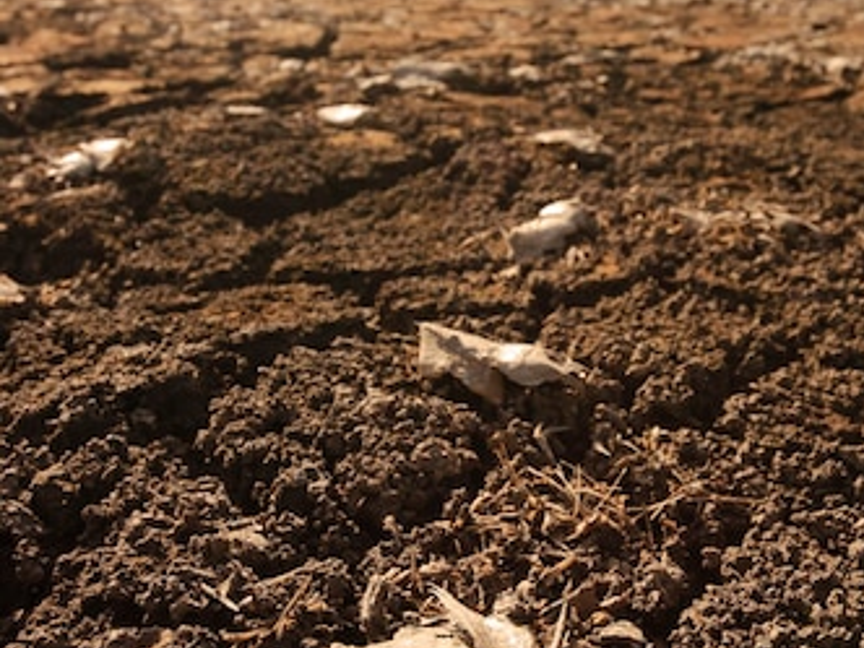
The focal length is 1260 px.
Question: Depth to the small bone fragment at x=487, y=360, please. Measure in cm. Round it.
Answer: 59 cm

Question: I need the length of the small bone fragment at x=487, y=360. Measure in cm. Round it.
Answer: 8 cm

